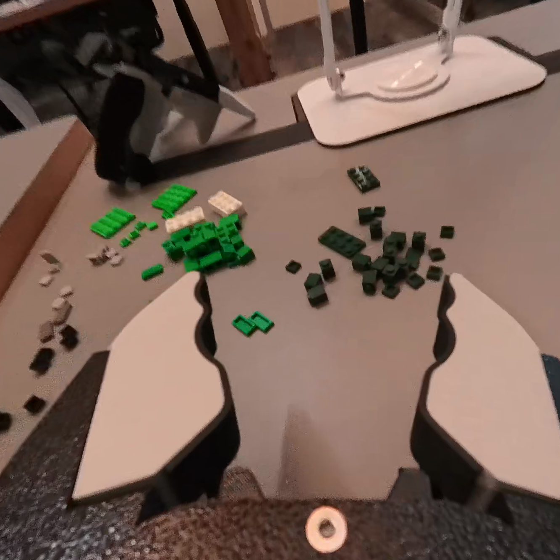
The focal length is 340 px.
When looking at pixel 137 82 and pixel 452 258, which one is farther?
pixel 137 82

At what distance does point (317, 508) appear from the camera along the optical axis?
0.165 feet

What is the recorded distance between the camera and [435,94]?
0.326m

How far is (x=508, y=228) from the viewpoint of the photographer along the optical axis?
0.200 metres

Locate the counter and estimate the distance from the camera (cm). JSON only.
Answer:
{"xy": [530, 171], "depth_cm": 22.6}

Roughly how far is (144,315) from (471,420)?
0.294ft

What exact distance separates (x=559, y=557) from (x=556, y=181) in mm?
251

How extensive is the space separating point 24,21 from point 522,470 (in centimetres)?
177.0

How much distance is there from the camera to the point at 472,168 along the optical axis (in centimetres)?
24.7

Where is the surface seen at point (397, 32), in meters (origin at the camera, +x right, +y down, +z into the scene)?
(0.873, -1.784, 2.431)

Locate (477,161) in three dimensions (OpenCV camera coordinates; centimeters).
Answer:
(15.6, -9.3, 25.1)

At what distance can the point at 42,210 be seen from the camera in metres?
0.381

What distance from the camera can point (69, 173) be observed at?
17.15 inches

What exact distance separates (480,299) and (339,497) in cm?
10.1

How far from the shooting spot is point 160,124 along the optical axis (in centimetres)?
39.2

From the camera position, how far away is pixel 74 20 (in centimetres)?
137.0
